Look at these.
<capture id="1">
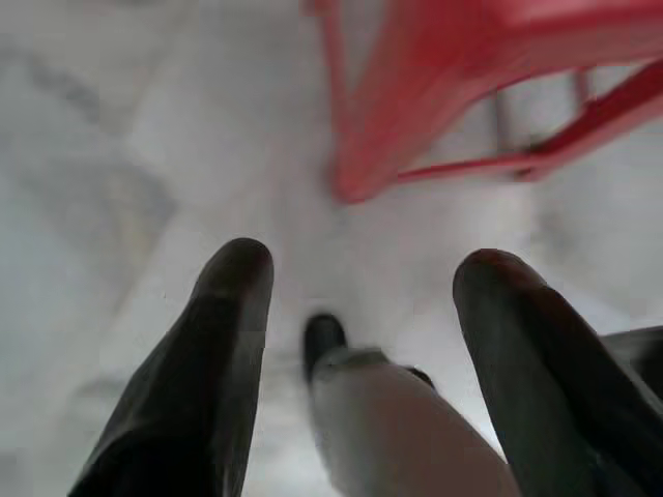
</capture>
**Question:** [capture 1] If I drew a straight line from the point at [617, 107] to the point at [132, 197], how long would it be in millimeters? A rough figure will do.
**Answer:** 600 millimetres

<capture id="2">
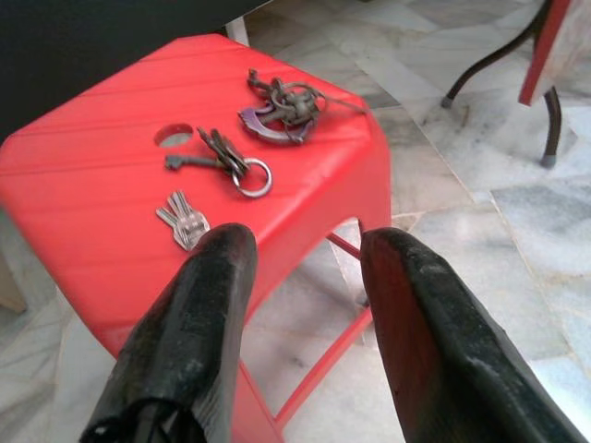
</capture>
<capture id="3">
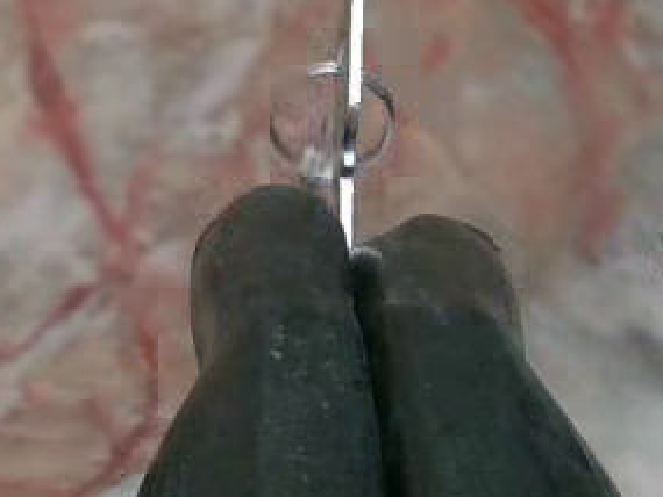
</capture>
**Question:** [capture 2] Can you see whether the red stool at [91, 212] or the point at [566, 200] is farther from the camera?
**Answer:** the point at [566, 200]

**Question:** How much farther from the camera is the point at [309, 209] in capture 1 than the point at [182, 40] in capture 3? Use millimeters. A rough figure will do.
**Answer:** 153 millimetres

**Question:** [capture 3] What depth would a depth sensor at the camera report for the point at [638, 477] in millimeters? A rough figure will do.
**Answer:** 885 millimetres

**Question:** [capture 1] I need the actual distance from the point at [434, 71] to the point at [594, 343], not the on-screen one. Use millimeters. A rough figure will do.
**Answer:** 239 millimetres

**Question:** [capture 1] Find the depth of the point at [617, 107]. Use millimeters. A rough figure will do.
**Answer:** 416 millimetres

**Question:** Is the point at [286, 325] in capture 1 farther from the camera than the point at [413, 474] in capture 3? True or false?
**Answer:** true

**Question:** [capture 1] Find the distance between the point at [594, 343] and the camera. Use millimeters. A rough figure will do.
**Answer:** 66 millimetres

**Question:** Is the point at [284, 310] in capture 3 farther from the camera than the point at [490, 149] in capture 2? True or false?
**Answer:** false

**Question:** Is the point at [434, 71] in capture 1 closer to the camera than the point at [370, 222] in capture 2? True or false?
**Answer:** true

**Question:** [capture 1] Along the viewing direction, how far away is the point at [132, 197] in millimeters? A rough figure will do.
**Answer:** 592 millimetres

